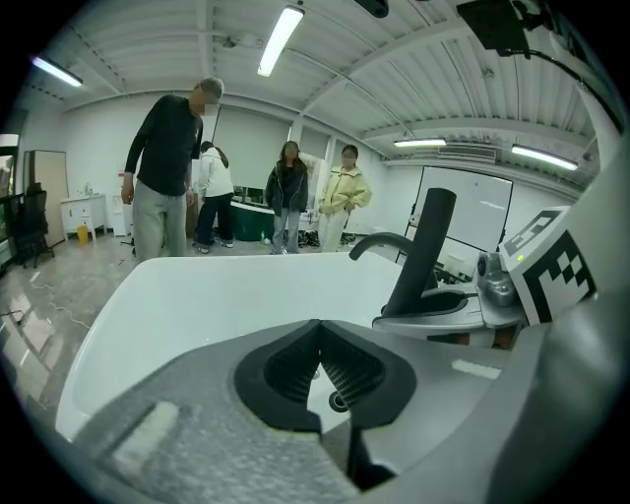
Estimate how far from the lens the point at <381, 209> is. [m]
Roughly 4.422 m

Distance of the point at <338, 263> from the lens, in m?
Roughly 0.987 m

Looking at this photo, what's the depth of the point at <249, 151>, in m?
Roughly 2.429 m

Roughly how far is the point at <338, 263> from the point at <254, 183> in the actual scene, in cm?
Roughly 265.6 cm

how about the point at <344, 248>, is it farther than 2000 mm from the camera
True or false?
True

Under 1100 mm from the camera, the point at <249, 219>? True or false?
False

